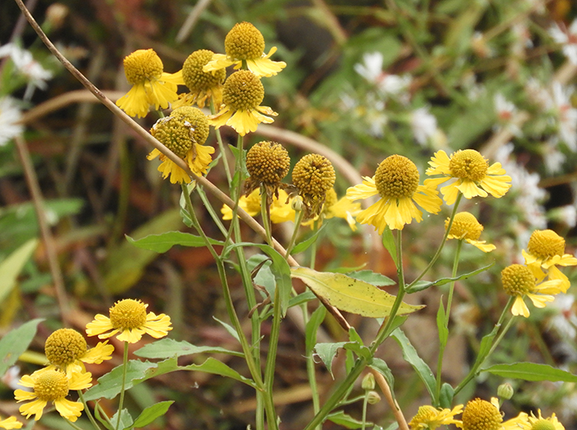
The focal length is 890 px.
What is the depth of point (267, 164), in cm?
28.8
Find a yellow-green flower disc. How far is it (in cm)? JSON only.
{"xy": [396, 177], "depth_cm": 29.3}
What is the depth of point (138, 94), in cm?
31.4
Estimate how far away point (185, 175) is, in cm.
27.8
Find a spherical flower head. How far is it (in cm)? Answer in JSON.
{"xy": [129, 322], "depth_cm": 29.8}
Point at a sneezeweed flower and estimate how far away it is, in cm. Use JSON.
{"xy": [395, 195], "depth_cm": 29.3}
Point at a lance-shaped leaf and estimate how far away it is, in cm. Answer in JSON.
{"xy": [350, 293], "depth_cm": 28.2}
